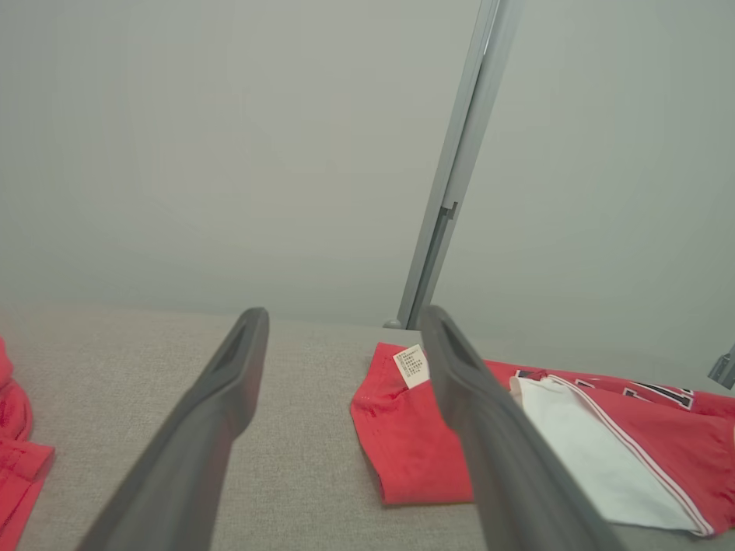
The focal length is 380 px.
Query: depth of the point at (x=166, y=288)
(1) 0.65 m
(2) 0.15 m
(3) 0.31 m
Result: 1
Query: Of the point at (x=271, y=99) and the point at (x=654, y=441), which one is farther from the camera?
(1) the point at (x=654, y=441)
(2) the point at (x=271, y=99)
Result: 2
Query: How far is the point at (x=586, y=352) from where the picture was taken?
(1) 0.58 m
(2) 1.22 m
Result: 1
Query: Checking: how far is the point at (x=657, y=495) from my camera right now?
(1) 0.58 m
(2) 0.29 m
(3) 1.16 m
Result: 2
